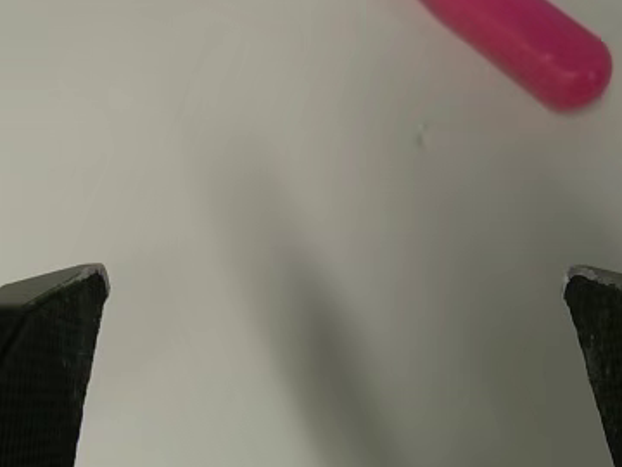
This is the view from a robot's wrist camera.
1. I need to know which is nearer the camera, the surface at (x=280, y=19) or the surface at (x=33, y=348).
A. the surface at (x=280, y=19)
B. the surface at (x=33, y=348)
B
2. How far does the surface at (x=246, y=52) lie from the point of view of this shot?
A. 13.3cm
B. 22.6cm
B
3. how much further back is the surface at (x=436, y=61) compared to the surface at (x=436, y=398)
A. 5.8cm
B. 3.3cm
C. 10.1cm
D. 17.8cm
B
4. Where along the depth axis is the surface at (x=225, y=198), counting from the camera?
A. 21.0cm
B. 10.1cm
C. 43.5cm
A
